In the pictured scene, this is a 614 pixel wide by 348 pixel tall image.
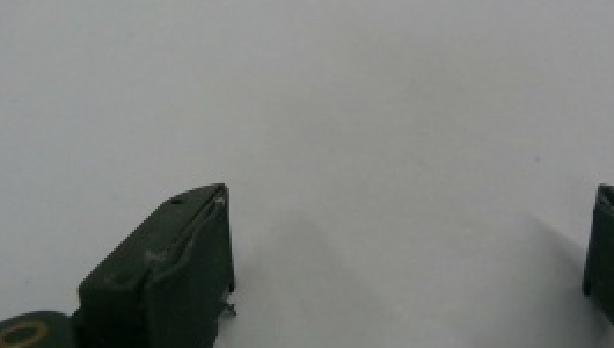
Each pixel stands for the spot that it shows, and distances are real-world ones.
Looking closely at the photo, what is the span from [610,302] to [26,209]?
0.403 feet

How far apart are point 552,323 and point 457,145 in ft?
0.152

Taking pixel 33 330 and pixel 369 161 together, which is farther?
pixel 369 161

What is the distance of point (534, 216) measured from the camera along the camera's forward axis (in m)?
0.108

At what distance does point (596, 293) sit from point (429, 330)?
33mm

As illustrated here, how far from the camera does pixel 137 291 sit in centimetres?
6.2

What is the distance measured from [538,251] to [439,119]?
0.041 metres

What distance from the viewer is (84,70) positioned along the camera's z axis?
0.143 metres

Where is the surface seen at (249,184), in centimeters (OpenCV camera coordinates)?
(-1.3, 0.2, 12.0)

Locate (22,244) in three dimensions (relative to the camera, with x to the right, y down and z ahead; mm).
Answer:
(-62, 16, 118)

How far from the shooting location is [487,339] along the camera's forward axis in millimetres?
96

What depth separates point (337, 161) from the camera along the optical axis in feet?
0.396

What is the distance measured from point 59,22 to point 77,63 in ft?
0.062

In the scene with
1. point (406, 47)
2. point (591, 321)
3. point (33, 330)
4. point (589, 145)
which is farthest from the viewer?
point (406, 47)

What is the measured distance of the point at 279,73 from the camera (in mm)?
137

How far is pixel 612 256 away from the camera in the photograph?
0.251 feet

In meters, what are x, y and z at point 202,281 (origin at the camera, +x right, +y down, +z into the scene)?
(-0.015, 0.016, 0.078)

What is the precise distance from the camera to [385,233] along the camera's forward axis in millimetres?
110

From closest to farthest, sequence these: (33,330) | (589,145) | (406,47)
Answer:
(33,330) → (589,145) → (406,47)

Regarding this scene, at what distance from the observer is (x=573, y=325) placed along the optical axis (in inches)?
3.76

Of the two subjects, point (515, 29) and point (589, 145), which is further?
point (515, 29)

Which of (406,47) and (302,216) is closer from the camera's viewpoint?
(302,216)

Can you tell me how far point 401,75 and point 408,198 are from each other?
3.7cm
